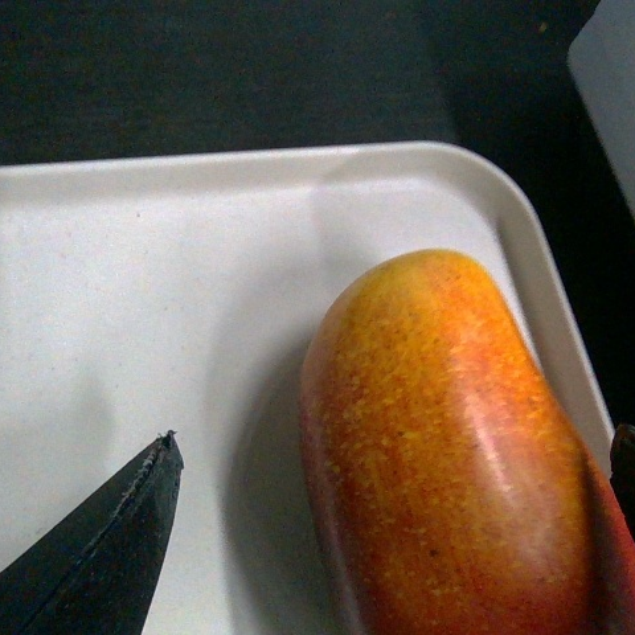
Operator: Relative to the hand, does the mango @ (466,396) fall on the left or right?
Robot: right
